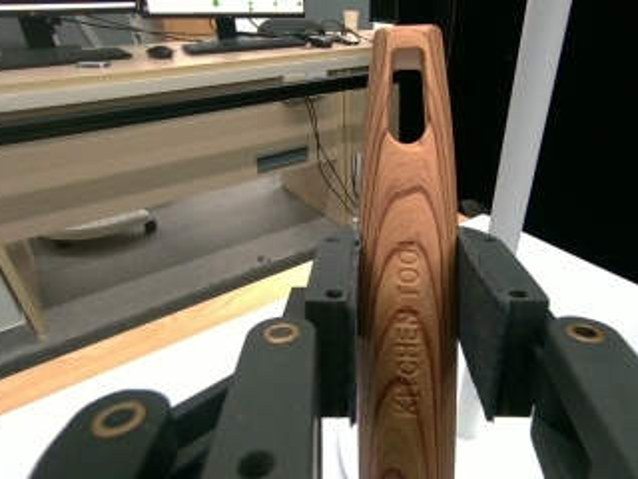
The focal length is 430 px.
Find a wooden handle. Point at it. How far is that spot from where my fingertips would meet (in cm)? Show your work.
Where the fingertips would meet: at (397, 268), depth ≈ 11.4 cm
Wooden handle: at (409, 198), depth ≈ 9.3 cm
Forward = object depth − fingertip depth = 9.3 − 11.4 = -2.1 cm
Right of the fingertips ≈ 0.1 cm
Down from the fingertips ≈ -1.6 cm
Straight-line distance = √(forward² + right² + down²) = √((-2.1)² + 0.1² + (-1.6)²) = 2.6 cm
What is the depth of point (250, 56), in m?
1.451
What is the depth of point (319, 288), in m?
0.080
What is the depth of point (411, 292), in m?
0.093
